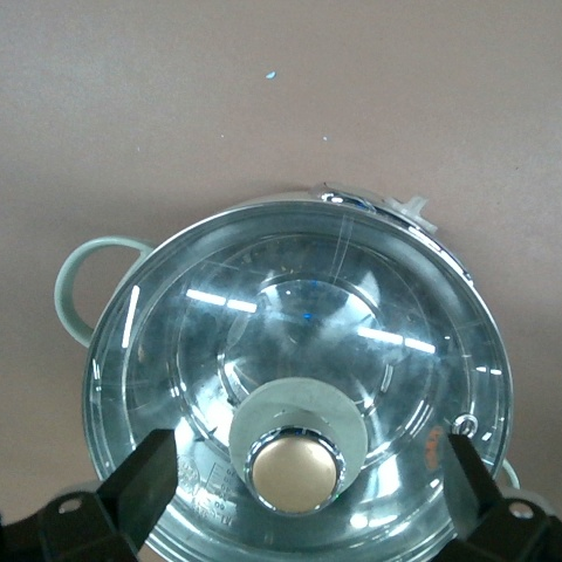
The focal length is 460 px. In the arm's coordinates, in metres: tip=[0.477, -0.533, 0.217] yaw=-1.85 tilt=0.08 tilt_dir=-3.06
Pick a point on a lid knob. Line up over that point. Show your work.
Lid knob: pixel (294, 468)
Where the gripper would land: (314, 401)
Gap right in the image ≈ -0.009 m
Gap up in the image ≈ -0.022 m
Image right, in the arm's axes = (cos(yaw), sin(yaw)) = (cos(-1.85), sin(-1.85)) = (-0.276, -0.961)
Image up, in the arm's axes = (-sin(yaw), cos(yaw)) = (0.961, -0.276)
Move = gap right · image right + gap up · image up = -0.009 · (-0.276, -0.961) + (-0.022) · (0.961, -0.276) = (-0.019, 0.015) m
Target = tip + move = (0.477, -0.533) + (-0.019, 0.015) = (0.458, -0.518) m
Length of the move = √((-0.019)² + 0.015²) = 0.024 m
Lined up before the move (within 0.02 m)? 0.024 ≥ 0.02, so no
